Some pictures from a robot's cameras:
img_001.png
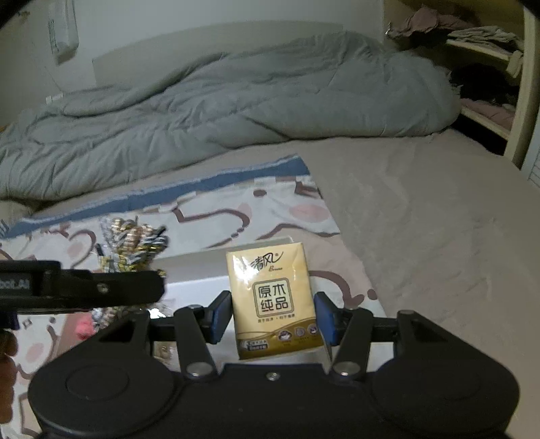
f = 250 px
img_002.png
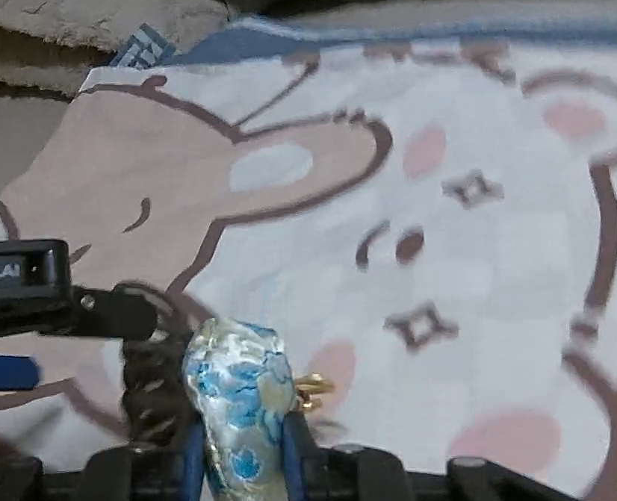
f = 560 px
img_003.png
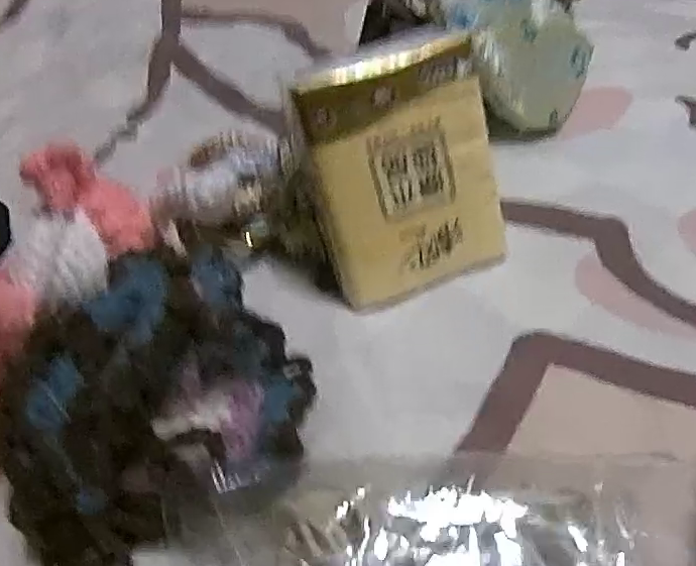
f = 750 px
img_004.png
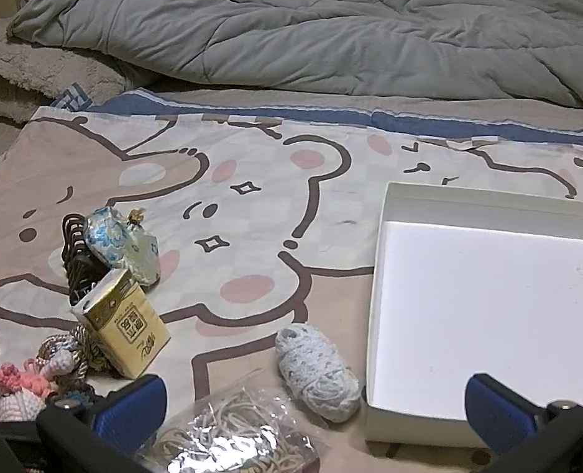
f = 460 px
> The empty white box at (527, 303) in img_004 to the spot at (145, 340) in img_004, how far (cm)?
34.1 centimeters
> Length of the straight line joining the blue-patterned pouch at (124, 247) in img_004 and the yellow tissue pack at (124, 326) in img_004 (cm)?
8.7 centimeters
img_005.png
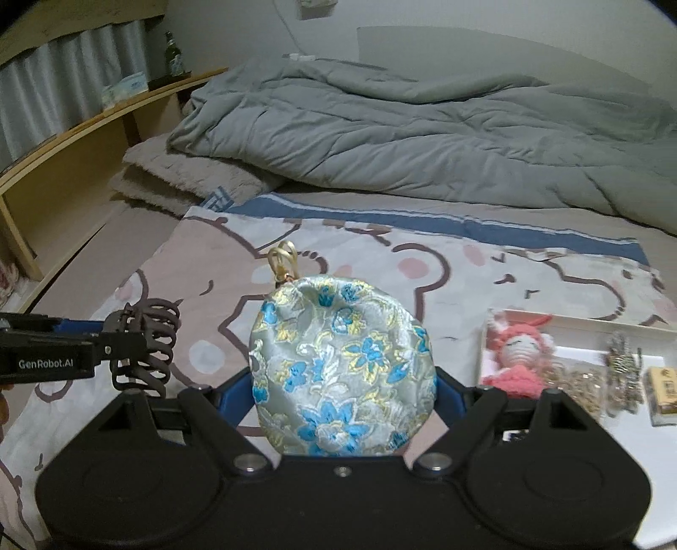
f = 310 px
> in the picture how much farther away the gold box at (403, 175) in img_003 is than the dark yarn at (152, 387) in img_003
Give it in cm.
4.6 centimeters
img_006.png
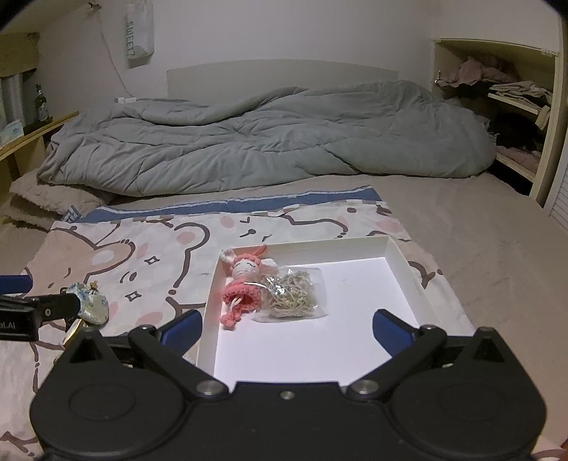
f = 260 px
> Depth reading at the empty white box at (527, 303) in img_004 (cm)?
38.9 centimeters
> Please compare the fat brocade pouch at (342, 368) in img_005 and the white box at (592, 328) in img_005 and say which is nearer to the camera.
the fat brocade pouch
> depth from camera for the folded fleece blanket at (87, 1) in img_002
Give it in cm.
59.1 centimeters
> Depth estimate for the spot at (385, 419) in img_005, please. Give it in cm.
10.9 centimeters
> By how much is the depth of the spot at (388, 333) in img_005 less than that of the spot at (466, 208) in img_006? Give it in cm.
54.3 centimeters
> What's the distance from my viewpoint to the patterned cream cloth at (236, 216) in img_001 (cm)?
41.7 centimeters
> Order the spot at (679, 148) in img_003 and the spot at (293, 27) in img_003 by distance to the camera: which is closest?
the spot at (679, 148) in img_003
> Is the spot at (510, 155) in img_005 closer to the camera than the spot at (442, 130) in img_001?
yes
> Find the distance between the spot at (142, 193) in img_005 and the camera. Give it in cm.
69.6 centimeters
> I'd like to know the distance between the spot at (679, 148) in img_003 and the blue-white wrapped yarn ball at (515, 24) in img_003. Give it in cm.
8.0 centimeters
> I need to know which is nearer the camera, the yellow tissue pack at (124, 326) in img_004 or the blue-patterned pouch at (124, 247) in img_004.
the yellow tissue pack
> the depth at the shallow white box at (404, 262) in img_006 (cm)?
41.3 centimeters
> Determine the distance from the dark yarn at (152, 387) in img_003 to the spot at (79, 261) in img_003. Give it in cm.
7.1 centimeters
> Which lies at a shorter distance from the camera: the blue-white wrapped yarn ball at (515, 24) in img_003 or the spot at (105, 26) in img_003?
the blue-white wrapped yarn ball at (515, 24) in img_003
